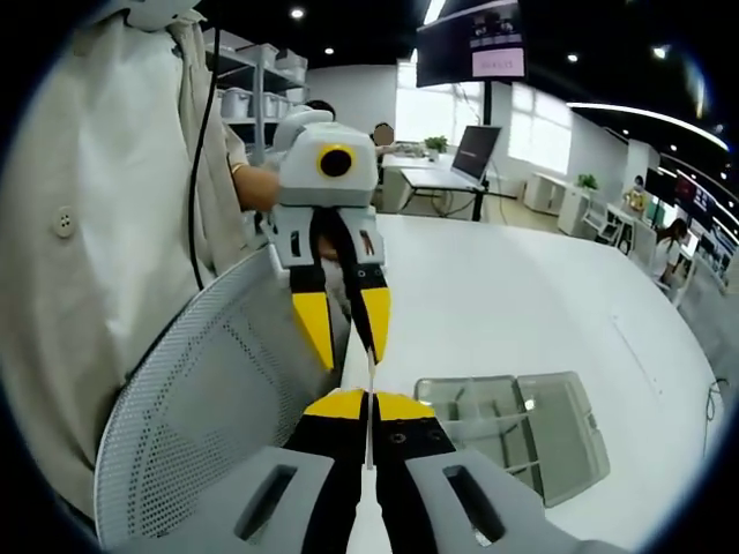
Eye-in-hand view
1. How far does the camera sit from the point at (363, 225) (cm)? Just the number.
19.1
2. How far away from the viewer does the point at (342, 405) sit (cm)? Just the number.
8.8
3. Quick one: the point at (350, 167) or the point at (465, 358), which is farther out from the camera?
point at (465, 358)
4. From this vantage point, how far off is the point at (224, 404) (cm)? Just the number.
17.0
5. How much distance separates the camera from the point at (478, 379) (cm)? Just the number.
22.7
6. Report the depth value at the point at (228, 458). In cm, please. Just the number.
14.0
7. So how far is the point at (342, 405) from the point at (465, 358) (cm)? Just the number.
26.4
